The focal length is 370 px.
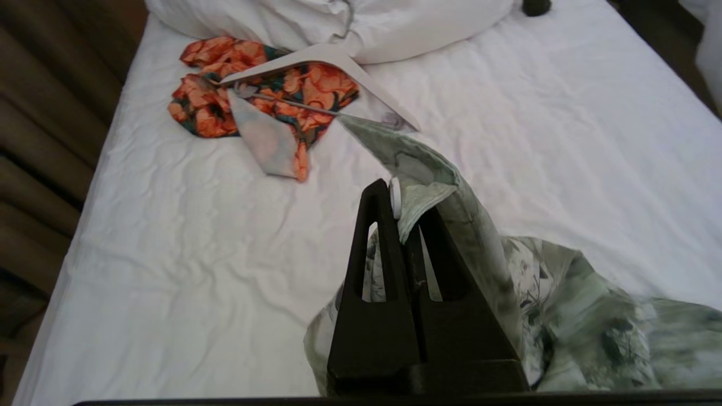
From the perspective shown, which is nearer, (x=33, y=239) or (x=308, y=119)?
(x=308, y=119)

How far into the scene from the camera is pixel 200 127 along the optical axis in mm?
725

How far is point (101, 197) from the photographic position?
0.693 meters

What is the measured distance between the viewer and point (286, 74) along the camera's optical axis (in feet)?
2.488

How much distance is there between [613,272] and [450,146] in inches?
12.47

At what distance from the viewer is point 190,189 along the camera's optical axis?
67.6cm

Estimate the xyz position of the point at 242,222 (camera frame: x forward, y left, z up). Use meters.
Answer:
(0.624, 0.203, -0.024)

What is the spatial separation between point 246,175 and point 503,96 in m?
0.514

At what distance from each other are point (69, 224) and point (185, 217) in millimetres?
938

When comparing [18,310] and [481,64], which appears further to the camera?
[18,310]

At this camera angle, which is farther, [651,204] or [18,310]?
[18,310]

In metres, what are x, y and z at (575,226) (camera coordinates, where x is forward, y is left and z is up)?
(0.534, -0.318, -0.028)

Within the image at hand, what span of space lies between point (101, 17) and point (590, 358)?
2.048m

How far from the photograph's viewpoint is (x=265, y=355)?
0.499 metres

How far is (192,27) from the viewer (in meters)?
0.885

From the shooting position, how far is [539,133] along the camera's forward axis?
2.090ft

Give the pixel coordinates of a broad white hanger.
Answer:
[316, 56]

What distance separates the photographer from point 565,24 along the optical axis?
2.576 feet
